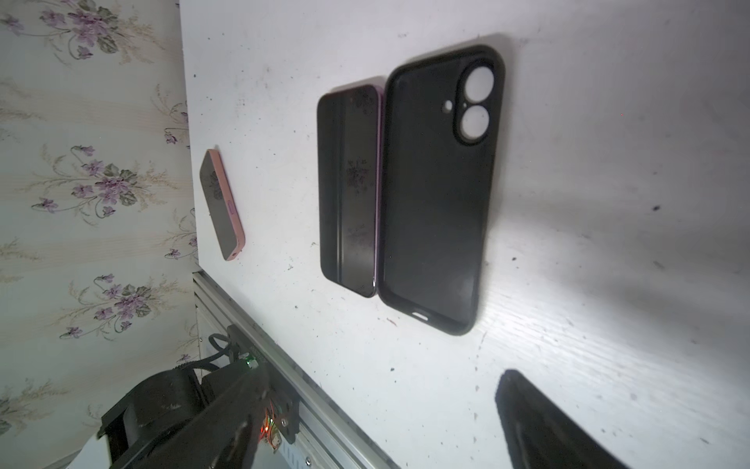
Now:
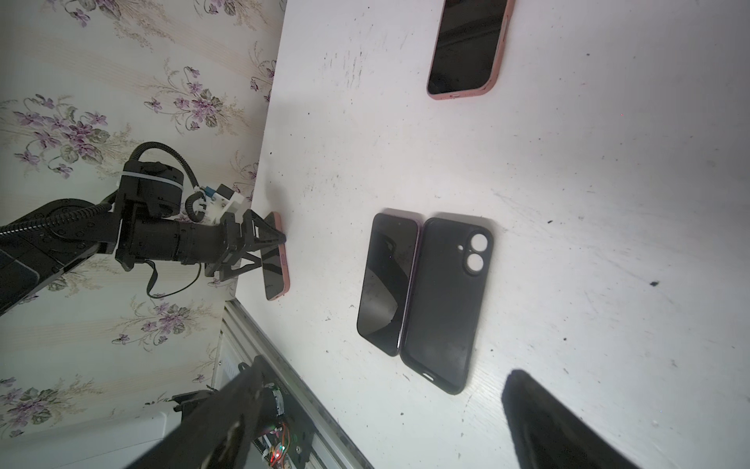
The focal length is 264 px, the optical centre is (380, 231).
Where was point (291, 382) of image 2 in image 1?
[270, 350]
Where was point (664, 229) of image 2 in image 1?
out of view
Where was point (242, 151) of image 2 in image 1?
[165, 84]
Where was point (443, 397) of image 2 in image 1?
[445, 341]
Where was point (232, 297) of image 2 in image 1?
[198, 267]
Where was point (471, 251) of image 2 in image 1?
[467, 105]
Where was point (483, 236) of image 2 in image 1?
[485, 69]
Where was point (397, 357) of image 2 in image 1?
[376, 297]
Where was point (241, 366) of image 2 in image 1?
[214, 337]
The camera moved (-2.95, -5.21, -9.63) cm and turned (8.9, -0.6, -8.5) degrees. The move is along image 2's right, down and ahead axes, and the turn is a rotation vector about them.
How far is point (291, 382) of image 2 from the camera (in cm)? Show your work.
In image 1: (270, 350)
Lens distortion: small, but non-square pixels can throw off triangulation
Estimated depth ≈ 43.1 cm
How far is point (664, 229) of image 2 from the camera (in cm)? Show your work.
In image 1: out of view, so can't triangulate
Estimated depth ≈ 16.9 cm
